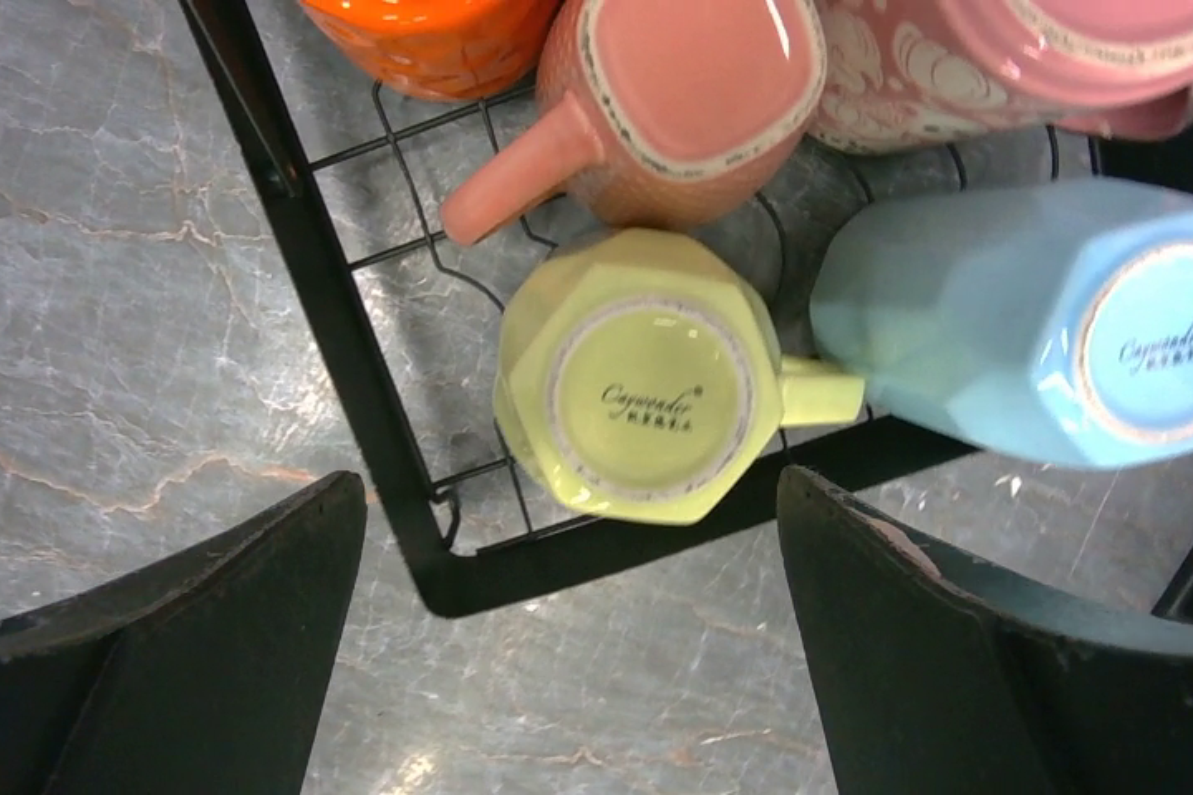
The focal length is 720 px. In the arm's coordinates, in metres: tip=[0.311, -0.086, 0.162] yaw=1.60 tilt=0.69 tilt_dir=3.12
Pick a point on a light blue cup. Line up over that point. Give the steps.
Light blue cup: at (1048, 323)
Where the gripper would land: (565, 470)
Error right in the picture ≈ 0.110 m
Error up in the picture ≈ 0.033 m
Picture right, in the arm's axes = (cos(yaw), sin(yaw)) = (cos(1.60), sin(1.60)) = (-0.029, 1.000)
Picture up, in the arm's axes = (-sin(yaw), cos(yaw)) = (-1.000, -0.029)
Move = error right × picture right + error up × picture up = 0.110 × (-0.029, 1.000) + 0.033 × (-1.000, -0.029) = (-0.036, 0.109) m
New position = tip + move = (0.311, -0.086) + (-0.036, 0.109) = (0.275, 0.023) m
Distance to move = √((-0.036)² + 0.109²) = 0.115 m
Lined up before the move (within 0.02 m)? 0.115 ≥ 0.02, so no
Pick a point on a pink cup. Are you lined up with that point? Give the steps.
Pink cup: at (691, 100)
Where the gripper would land: (565, 470)
Error right in the picture ≈ 0.028 m
Error up in the picture ≈ 0.081 m
Picture right, in the arm's axes = (cos(yaw), sin(yaw)) = (cos(1.60), sin(1.60)) = (-0.029, 1.000)
Picture up, in the arm's axes = (-sin(yaw), cos(yaw)) = (-1.000, -0.029)
Move = error right × picture right + error up × picture up = 0.028 × (-0.029, 1.000) + 0.081 × (-1.000, -0.029) = (-0.082, 0.026) m
New position = tip + move = (0.311, -0.086) + (-0.082, 0.026) = (0.229, -0.060) m
Distance to move = √((-0.082)² + 0.026²) = 0.086 m
Lined up (within 0.02 m)? 0.086 ≥ 0.02, so no
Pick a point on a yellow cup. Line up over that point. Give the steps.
Yellow cup: at (638, 378)
Where the gripper would land: (565, 470)
Error right in the picture ≈ 0.018 m
Error up in the picture ≈ 0.020 m
Picture right, in the arm's axes = (cos(yaw), sin(yaw)) = (cos(1.60), sin(1.60)) = (-0.029, 1.000)
Picture up, in the arm's axes = (-sin(yaw), cos(yaw)) = (-1.000, -0.029)
Move = error right × picture right + error up × picture up = 0.018 × (-0.029, 1.000) + 0.020 × (-1.000, -0.029) = (-0.021, 0.017) m
New position = tip + move = (0.311, -0.086) + (-0.021, 0.017) = (0.290, -0.069) m
Distance to move = √((-0.021)² + 0.017²) = 0.027 m
Lined up before the move (within 0.02 m)? 0.027 ≥ 0.02, so no
